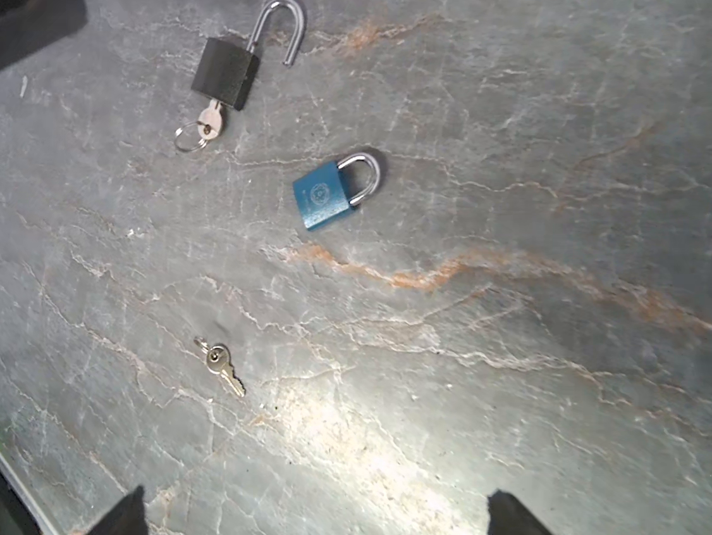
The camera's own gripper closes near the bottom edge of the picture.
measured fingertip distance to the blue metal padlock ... 13.8 centimetres
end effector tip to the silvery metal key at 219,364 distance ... 15.2 centimetres
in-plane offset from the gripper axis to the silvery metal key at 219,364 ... left by 5.2 centimetres, down by 6.0 centimetres
